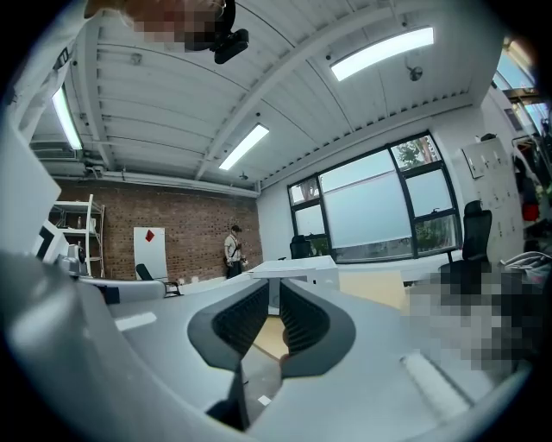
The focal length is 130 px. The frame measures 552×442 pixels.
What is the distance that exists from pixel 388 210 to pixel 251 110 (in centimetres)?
281.6

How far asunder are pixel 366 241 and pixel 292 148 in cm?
238.6

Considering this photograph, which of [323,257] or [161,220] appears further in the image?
[161,220]

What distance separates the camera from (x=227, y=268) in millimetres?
3085

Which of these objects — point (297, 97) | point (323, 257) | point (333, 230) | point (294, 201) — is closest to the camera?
point (323, 257)

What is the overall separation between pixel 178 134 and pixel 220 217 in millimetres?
2137

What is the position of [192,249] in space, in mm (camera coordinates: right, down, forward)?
(-1884, 728, 2600)

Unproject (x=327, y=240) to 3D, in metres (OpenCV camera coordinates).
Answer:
(1.132, 0.510, 2.777)

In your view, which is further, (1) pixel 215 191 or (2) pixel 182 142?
(1) pixel 215 191

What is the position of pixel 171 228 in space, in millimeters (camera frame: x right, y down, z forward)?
(-2265, 232, 2359)

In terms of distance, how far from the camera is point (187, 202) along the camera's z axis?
2.71m

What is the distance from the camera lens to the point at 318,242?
2.93 meters

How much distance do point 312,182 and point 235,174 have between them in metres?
2.00

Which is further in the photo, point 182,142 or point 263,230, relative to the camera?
point 263,230

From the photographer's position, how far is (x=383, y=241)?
2026mm

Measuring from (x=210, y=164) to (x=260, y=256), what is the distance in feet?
9.43

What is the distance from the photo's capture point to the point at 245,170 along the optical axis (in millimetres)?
3129

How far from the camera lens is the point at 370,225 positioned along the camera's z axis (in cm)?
220.8

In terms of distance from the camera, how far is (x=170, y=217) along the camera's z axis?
2382 mm

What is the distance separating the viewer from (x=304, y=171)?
310.4cm

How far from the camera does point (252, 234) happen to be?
384.5 cm

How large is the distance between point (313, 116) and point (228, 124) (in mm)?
1287

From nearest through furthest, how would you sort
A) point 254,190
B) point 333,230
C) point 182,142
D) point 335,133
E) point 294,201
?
point 182,142
point 335,133
point 333,230
point 294,201
point 254,190
